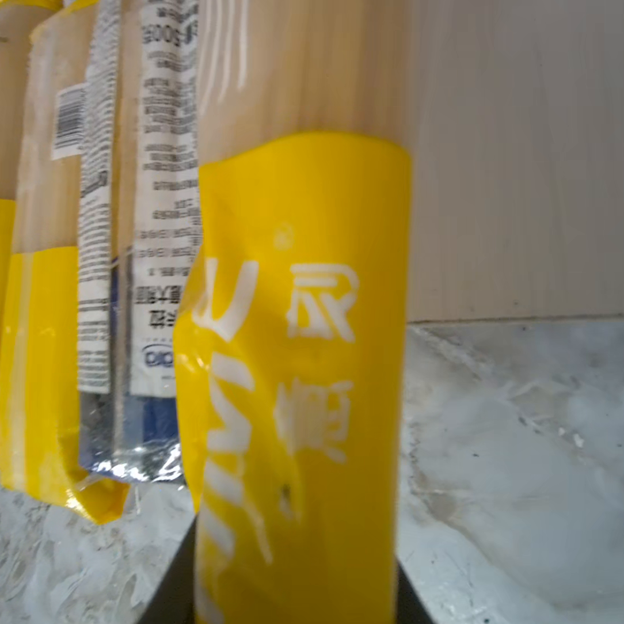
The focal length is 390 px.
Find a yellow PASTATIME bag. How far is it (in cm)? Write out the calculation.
Location: (40, 468)
Edge pixels: (15, 254), (68, 507)
Size in pixels = sqrt((68 - 15)**2 + (507 - 254)**2) = 258 px
True size ~ 13.0 cm
Distance = focal length * true size / size in pixels = 390 * 13.0 / 258 = 19.7 cm
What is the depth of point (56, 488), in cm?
19.1
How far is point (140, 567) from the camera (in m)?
0.278
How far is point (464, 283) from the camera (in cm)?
12.4
